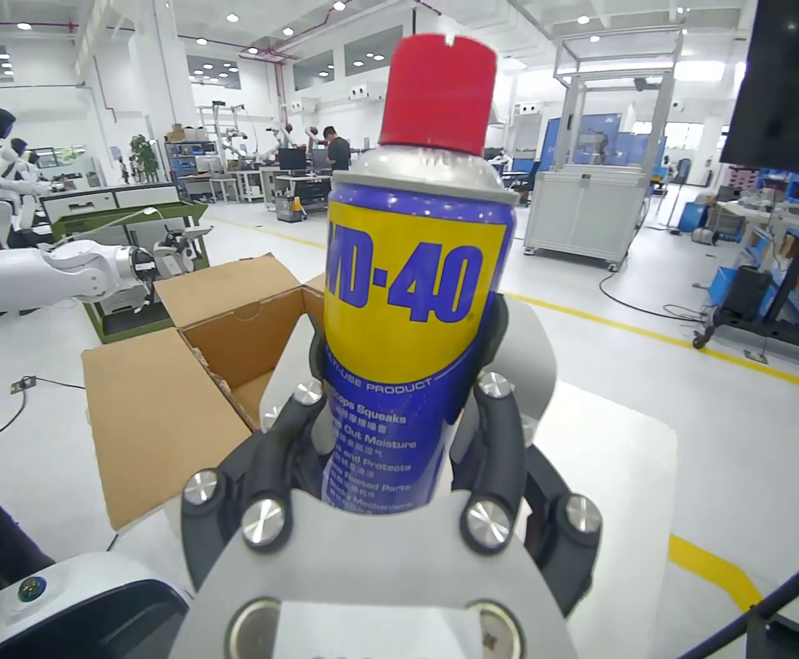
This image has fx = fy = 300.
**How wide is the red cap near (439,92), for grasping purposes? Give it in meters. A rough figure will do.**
Roughly 0.03 m.

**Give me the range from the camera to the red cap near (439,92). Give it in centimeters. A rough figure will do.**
Around 8 cm.

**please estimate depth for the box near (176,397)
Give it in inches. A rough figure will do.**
13 in from the camera.

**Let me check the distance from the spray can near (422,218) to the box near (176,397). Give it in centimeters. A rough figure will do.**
Close to 36 cm.

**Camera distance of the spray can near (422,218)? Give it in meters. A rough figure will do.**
0.08 m from the camera.

